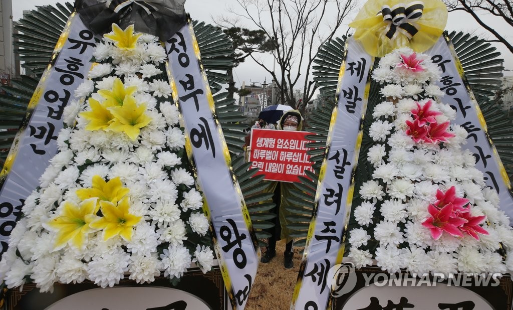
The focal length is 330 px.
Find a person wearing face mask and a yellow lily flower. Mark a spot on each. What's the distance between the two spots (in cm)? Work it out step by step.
Person wearing face mask: pixel (281, 200), depth ≈ 285.9 cm
Yellow lily flower: pixel (103, 191), depth ≈ 108.7 cm
Difference across the image ≈ 78.2 cm
Depth difference = 285.9 - 108.7 = 177.2 cm
Distance = sqrt(difference across the image^2 + depth difference^2) = sqrt(78.2^2 + 177.2^2) = 193.7 cm
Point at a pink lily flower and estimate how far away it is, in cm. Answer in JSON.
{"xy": [443, 221], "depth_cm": 118.7}
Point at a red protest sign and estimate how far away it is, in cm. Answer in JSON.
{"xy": [280, 154], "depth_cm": 297.2}
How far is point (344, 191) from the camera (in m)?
1.404
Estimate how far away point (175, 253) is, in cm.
108.7
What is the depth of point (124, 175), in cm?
111.6
